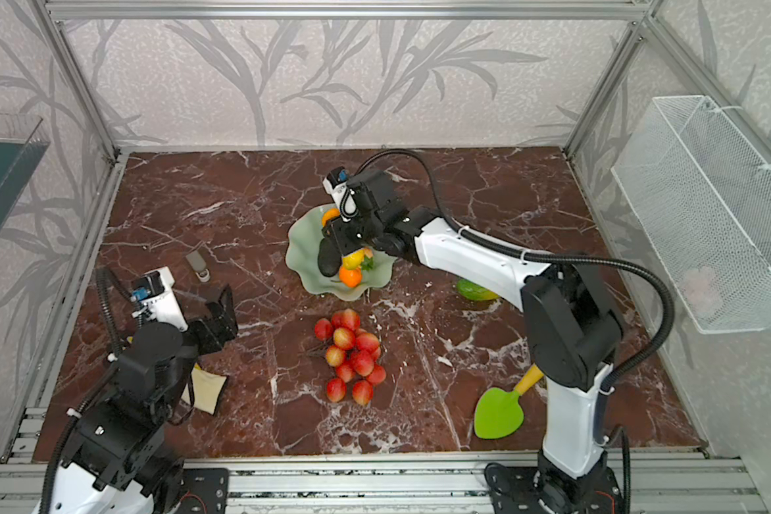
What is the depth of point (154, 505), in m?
0.651
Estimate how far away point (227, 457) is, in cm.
79.6
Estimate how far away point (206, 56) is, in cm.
106.8
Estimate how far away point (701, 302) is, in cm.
75.1
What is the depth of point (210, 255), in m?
1.040
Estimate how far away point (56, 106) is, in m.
1.040
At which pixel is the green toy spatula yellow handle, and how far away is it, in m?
(498, 414), 0.834 m
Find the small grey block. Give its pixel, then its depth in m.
(198, 264), 0.986 m
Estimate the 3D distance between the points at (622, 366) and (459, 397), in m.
0.377
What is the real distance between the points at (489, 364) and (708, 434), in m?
0.396
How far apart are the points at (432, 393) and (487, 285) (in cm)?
35.9
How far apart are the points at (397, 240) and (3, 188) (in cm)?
55.6
